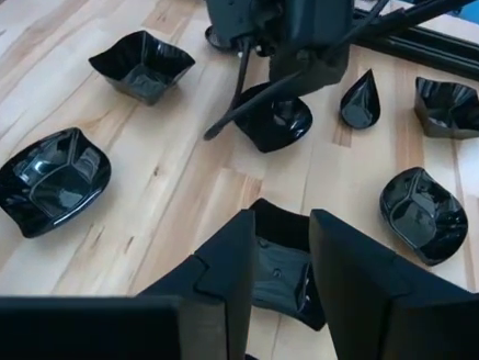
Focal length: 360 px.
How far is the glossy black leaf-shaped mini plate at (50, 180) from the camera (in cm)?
28.3
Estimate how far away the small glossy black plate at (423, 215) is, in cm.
32.6
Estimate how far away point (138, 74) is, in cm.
40.0
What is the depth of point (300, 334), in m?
0.281
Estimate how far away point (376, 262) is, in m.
0.071
